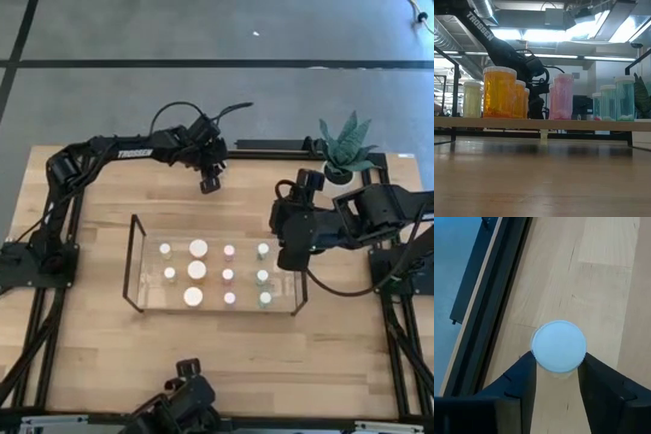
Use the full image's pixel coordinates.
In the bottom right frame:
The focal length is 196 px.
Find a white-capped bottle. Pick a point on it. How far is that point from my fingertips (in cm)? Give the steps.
Where the fingertips would meet: at (559, 362), depth ≈ 11.0 cm
White-capped bottle: at (558, 347), depth ≈ 9.6 cm
Forward = object depth − fingertip depth = 9.6 − 11.0 = -1.4 cm
Right of the fingertips ≈ -0.2 cm
Down from the fingertips ≈ -0.9 cm
Distance = √(forward² + right² + down²) = √((-1.4)² + (-0.2)² + (-0.9)²) = 1.7 cm
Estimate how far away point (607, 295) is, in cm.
15.9
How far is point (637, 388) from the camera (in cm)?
6.5
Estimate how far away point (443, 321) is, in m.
1.104
